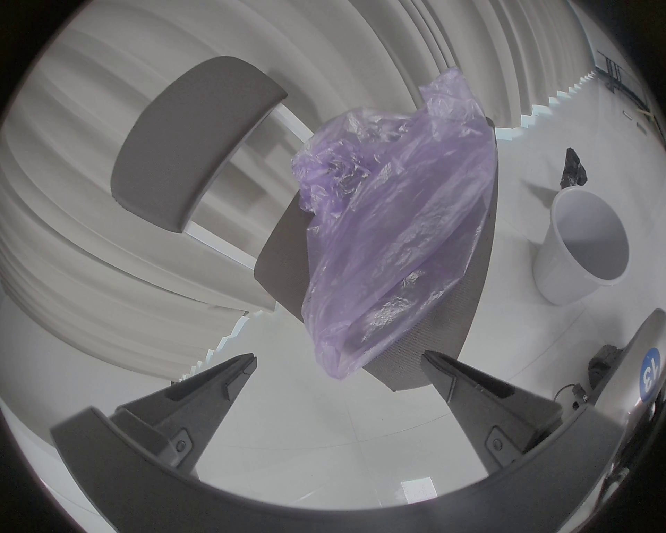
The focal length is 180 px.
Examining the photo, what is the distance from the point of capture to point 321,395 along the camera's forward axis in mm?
598

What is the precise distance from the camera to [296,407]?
24.70 inches

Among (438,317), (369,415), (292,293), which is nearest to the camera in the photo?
(438,317)

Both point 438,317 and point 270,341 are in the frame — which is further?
point 270,341

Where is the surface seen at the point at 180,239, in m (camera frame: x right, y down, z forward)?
(-0.608, -0.113, 0.574)

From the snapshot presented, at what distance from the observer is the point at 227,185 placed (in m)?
0.479

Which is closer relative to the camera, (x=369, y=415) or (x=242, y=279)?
(x=369, y=415)

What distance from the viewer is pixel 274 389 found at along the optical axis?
0.733 meters

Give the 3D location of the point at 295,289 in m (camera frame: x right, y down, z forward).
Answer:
(-0.051, 0.029, 0.237)

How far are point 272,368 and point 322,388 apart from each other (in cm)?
32.3

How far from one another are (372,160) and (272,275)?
0.227m

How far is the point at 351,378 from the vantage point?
1.854ft

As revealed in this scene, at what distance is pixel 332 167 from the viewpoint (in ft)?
0.714

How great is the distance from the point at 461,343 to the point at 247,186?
64.6 centimetres

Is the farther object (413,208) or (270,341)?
(270,341)

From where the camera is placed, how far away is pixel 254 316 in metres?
1.070

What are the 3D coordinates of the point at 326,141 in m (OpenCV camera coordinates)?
(-0.010, -0.180, 0.224)

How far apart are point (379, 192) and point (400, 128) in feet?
0.361

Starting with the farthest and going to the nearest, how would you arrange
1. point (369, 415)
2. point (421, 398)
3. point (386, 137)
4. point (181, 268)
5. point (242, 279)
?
point (242, 279), point (181, 268), point (369, 415), point (421, 398), point (386, 137)

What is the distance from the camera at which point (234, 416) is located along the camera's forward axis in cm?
81.0

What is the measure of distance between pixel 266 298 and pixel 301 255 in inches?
29.08

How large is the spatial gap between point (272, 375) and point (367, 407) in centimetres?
51.0

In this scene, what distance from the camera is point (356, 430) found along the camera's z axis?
18.32 inches
